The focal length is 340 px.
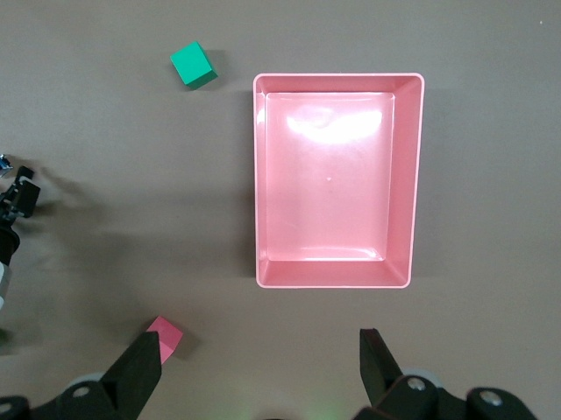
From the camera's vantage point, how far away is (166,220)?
0.620m

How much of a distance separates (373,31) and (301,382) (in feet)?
2.177

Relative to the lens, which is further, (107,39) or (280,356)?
(280,356)

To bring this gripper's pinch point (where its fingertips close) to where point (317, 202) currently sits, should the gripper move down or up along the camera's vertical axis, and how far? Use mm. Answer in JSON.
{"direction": "up", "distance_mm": 76}

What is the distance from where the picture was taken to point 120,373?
4.51 inches

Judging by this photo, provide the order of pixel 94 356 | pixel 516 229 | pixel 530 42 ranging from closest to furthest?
pixel 530 42
pixel 516 229
pixel 94 356

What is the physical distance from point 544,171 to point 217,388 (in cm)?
73.9

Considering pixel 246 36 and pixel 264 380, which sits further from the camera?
pixel 264 380

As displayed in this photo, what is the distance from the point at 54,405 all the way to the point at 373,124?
564 millimetres

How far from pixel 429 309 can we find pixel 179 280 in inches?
18.89

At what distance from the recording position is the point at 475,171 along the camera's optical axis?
0.587m

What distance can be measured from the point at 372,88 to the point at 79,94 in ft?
1.624

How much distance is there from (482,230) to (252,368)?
51.1 centimetres

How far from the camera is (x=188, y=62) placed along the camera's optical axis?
1.703ft

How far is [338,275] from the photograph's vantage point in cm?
57.4

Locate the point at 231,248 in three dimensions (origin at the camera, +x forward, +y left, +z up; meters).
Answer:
(0.628, 0.094, -0.070)

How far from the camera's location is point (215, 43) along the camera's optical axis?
0.557 m

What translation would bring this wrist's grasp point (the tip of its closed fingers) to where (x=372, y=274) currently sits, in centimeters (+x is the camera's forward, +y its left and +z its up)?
(41.2, -16.3, -4.7)

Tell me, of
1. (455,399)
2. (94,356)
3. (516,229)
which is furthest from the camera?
(94,356)

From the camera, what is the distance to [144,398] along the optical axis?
0.133 m

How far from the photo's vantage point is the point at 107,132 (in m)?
0.590

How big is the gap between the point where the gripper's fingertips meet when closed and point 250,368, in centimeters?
57.8

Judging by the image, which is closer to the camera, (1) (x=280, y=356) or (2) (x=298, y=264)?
(2) (x=298, y=264)

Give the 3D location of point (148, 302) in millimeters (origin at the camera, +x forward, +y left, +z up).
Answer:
(654, 260, -176)

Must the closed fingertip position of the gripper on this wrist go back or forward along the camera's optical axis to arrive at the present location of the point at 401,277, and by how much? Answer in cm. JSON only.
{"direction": "forward", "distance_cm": 37.9}

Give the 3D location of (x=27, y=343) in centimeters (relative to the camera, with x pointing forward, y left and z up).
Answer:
(67.8, 51.5, -26.7)

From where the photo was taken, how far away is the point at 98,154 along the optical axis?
0.598 metres
